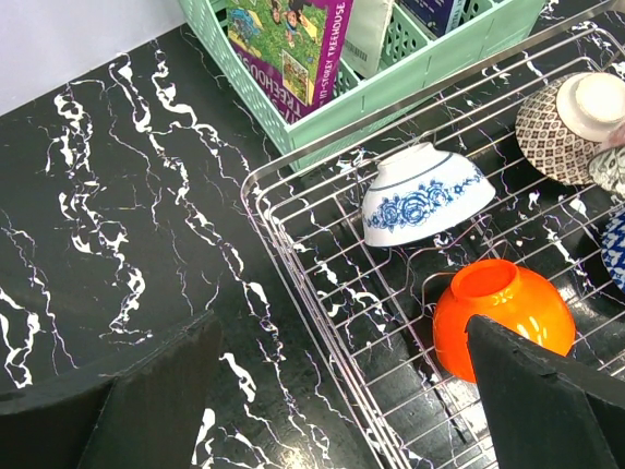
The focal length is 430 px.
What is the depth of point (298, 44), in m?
0.356
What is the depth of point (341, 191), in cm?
45.5
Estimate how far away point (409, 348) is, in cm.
41.4
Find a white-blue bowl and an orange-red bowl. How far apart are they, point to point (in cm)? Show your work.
White-blue bowl: at (428, 190), depth ~ 31.8 cm
Orange-red bowl: at (497, 289), depth ~ 31.1 cm
Offset across the image ~ 8.9 cm
Depth offset = 31.8 - 31.1 = 0.7 cm
Total distance = sqrt(offset across the image**2 + depth offset**2) = sqrt(8.9**2 + 0.7**2) = 8.9 cm
